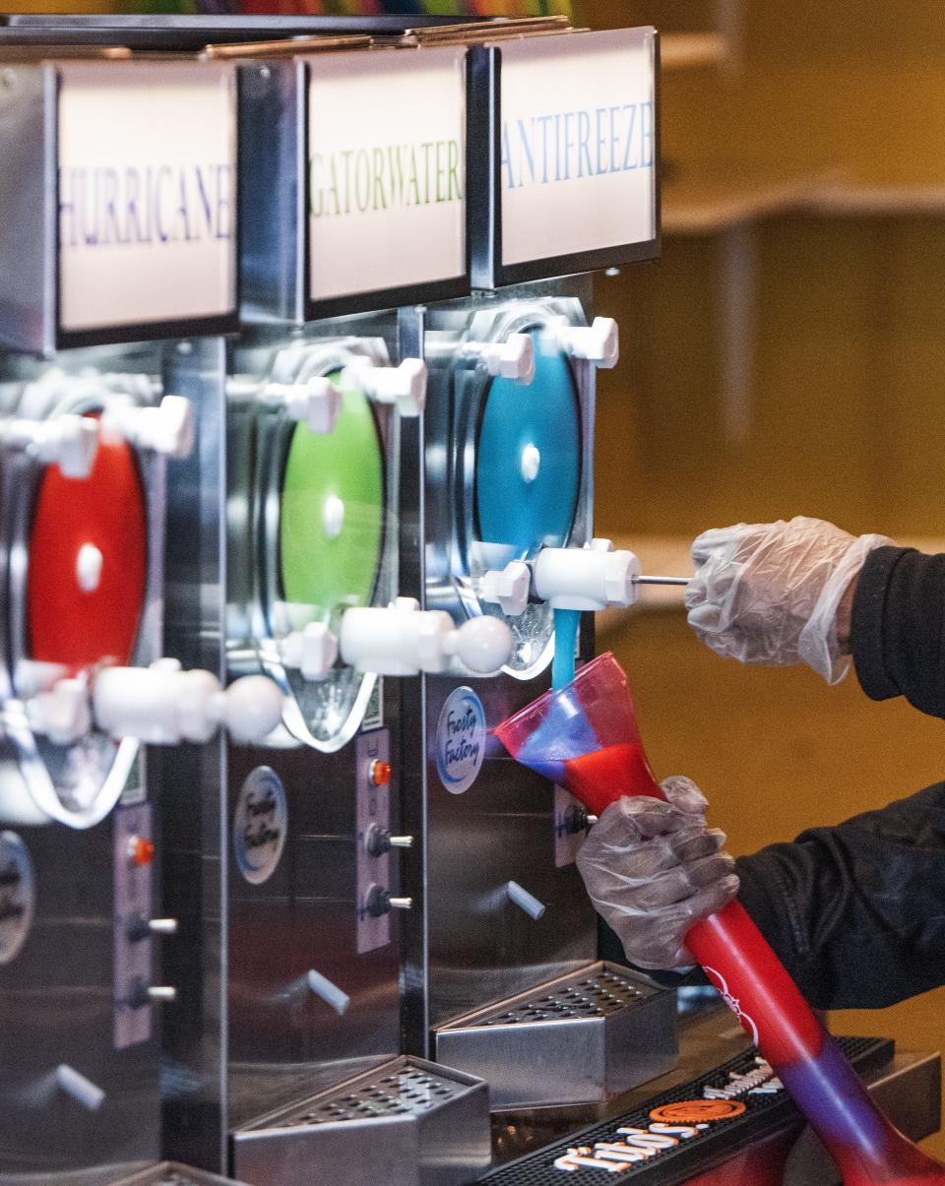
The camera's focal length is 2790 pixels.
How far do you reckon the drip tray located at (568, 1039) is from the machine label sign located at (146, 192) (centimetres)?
The distance is about 76.6 cm.
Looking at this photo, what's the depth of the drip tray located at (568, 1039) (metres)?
I'd say 2.121 m.
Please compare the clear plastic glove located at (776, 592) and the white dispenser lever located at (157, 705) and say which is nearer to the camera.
Pretty sure it's the white dispenser lever.
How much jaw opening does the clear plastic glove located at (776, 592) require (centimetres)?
Close to 11.2 cm.
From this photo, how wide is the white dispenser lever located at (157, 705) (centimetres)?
I'd say 5.0 cm.
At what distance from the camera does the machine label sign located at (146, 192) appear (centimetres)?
Roughly 170.6 cm from the viewpoint.
